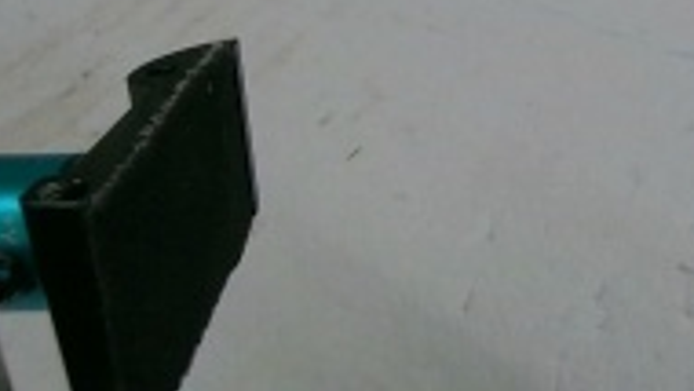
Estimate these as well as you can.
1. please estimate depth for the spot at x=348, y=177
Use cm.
19.6
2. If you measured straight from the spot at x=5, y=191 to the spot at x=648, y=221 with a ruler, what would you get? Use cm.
13.5
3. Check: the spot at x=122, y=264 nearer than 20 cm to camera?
yes
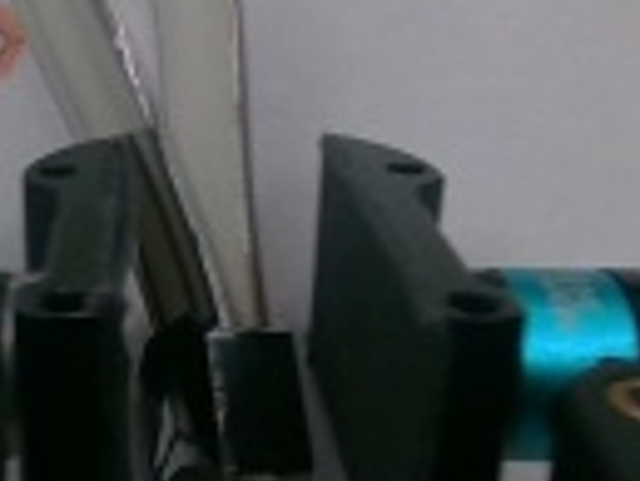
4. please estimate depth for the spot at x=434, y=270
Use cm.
8.0
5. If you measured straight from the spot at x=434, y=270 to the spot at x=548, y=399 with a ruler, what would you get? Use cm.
1.2
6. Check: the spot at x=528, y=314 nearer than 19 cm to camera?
yes
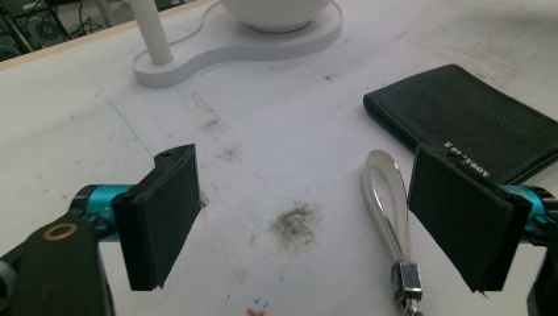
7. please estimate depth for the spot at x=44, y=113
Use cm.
25.2
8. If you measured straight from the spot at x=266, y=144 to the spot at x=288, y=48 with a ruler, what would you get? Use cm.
12.8
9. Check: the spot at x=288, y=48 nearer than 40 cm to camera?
yes
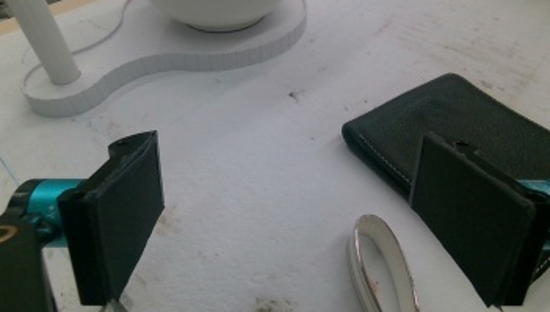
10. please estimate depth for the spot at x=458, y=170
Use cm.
8.8
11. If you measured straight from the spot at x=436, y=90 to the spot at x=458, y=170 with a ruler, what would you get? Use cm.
16.2
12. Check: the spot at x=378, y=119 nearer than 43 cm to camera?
yes
